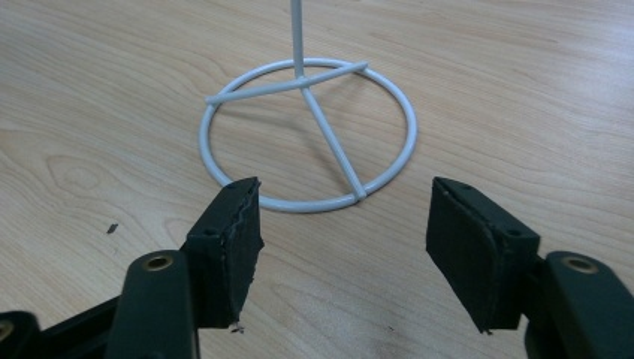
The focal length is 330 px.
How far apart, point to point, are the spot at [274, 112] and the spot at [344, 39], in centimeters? Roughly 10.4 cm.
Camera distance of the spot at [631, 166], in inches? About 7.1 in.
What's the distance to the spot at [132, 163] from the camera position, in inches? I'd estimate 7.6 in.
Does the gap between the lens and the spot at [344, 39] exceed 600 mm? no
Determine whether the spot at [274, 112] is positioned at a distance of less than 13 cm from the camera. no
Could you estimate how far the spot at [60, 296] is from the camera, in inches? 5.7 in.
